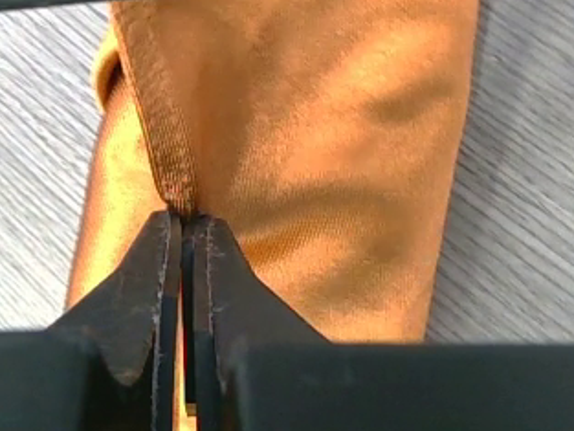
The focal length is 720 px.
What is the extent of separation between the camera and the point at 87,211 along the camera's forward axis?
184 millimetres

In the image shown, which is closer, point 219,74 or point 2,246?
point 219,74

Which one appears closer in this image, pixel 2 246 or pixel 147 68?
pixel 147 68

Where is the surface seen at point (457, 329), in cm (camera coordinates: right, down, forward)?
(3.7, 2.5, 16.6)

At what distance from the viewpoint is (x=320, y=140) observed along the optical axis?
0.142 metres

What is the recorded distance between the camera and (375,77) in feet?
0.458

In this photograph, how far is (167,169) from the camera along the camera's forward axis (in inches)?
5.07

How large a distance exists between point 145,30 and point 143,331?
0.191ft

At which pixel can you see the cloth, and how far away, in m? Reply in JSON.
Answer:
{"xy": [349, 39], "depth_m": 0.138}

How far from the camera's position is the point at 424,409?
3.5cm

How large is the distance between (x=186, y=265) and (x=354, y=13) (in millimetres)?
58

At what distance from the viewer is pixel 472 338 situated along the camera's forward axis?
6.50 inches

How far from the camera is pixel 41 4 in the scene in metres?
0.080

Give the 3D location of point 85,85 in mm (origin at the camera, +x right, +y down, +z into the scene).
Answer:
(-56, -36, 193)

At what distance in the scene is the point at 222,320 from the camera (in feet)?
0.297
